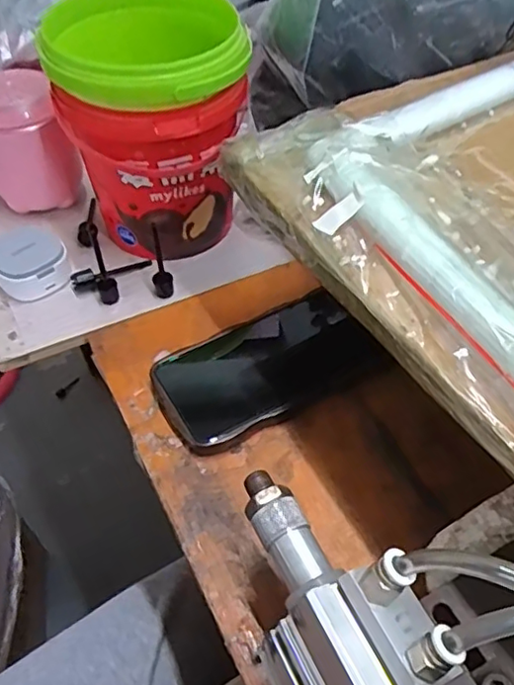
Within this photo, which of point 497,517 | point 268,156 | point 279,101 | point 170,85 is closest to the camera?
point 497,517

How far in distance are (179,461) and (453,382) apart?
191 millimetres

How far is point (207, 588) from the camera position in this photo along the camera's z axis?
1.051ft

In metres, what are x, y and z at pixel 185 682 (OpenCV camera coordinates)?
(-0.055, 0.264, 0.443)

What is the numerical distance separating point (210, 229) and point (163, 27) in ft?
0.512

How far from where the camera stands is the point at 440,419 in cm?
37.3

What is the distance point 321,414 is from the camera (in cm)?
39.1

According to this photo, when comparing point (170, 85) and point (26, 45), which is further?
point (26, 45)

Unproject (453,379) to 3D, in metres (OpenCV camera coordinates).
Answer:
(0.080, 0.015, 0.241)

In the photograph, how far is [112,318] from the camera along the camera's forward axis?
1.499ft

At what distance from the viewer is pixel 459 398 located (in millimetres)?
237

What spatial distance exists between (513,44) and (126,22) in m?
0.278

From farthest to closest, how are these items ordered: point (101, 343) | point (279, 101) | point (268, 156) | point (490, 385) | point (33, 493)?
point (33, 493)
point (279, 101)
point (101, 343)
point (268, 156)
point (490, 385)

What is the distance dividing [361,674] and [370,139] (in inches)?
10.08

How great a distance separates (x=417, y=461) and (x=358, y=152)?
0.184 m

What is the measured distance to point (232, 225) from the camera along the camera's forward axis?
52.0cm

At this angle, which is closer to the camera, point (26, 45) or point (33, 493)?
point (26, 45)

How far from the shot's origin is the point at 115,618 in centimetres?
47.4

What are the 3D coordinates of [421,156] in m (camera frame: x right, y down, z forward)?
(0.088, -0.097, 0.328)

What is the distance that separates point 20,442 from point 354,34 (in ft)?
3.544

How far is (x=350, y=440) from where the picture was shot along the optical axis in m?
0.380

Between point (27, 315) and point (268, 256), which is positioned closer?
point (27, 315)

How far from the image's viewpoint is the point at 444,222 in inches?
11.42
